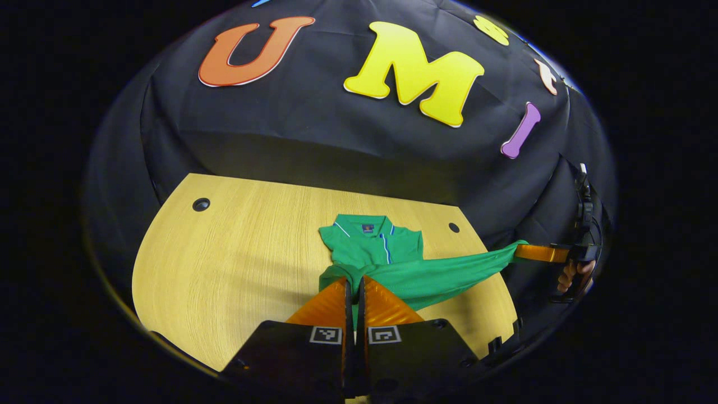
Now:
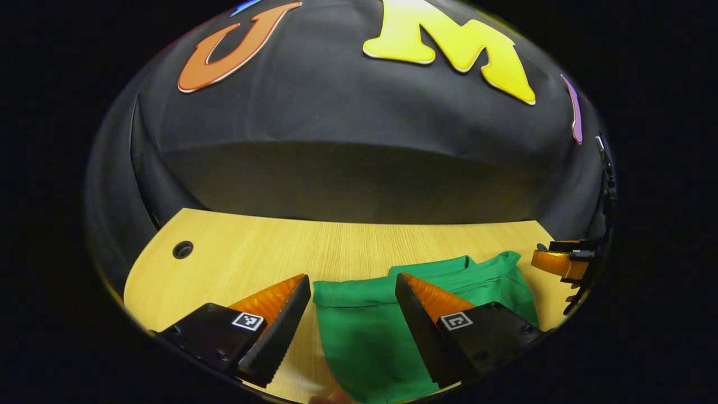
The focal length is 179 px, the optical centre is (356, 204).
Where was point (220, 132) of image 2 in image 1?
[241, 124]
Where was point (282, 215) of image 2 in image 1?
[273, 180]
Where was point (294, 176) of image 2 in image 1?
[287, 157]
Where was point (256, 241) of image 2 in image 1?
[258, 196]
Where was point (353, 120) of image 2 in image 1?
[328, 131]
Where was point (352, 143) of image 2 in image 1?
[325, 143]
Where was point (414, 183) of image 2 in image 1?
[357, 168]
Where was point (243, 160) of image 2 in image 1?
[255, 144]
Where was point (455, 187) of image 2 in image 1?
[383, 173]
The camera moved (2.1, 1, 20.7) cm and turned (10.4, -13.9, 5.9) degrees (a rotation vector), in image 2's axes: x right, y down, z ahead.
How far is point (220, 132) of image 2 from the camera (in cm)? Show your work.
Same point in image 1: (241, 124)
Lens distortion: too large to triangulate
Estimated depth: about 20.7 cm
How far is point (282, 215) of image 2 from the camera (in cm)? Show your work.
Same point in image 1: (273, 180)
Lens distortion: too large to triangulate
Estimated depth: about 32.9 cm
